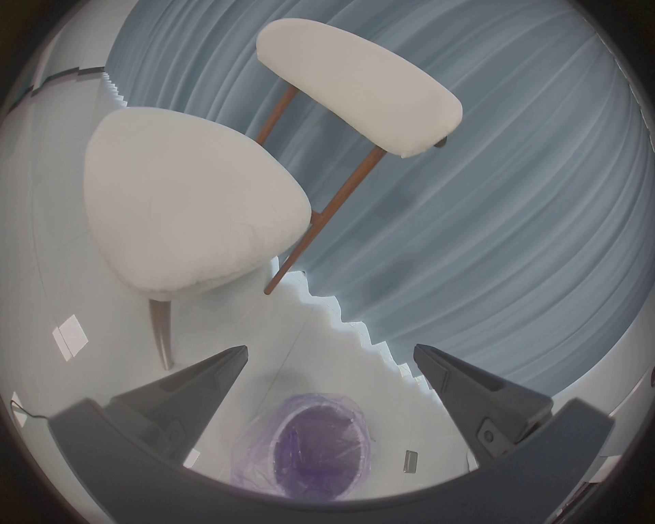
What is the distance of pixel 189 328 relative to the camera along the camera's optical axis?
16.08 inches

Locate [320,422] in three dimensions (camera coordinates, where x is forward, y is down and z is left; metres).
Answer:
(0.316, 0.366, 0.016)

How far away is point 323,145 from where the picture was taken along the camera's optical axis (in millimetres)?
475

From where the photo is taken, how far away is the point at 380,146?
0.278 m

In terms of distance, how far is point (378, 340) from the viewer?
2.610ft

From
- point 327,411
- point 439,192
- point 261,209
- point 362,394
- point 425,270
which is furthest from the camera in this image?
point 362,394

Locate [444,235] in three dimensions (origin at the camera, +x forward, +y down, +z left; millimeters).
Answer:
(517, -89, -386)

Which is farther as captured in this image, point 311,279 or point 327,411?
point 311,279

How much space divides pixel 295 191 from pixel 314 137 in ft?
0.890

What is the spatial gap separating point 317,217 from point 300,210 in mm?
140

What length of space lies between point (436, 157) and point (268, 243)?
1.734ft

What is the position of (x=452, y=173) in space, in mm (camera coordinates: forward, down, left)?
(387, -241, -340)

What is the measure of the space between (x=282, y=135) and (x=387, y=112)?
1.340 feet

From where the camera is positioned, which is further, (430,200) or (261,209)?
(430,200)

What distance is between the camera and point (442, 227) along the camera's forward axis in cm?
52.4

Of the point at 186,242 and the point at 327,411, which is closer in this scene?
the point at 186,242

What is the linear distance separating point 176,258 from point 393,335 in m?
0.832

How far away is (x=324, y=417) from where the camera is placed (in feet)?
1.032

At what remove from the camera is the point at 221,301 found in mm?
523

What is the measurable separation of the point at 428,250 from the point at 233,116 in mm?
823

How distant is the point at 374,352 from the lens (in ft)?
2.797

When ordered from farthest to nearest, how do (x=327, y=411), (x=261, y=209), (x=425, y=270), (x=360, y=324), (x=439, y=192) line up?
(x=360, y=324) > (x=425, y=270) > (x=439, y=192) > (x=327, y=411) > (x=261, y=209)

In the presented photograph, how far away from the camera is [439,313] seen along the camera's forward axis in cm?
62.9
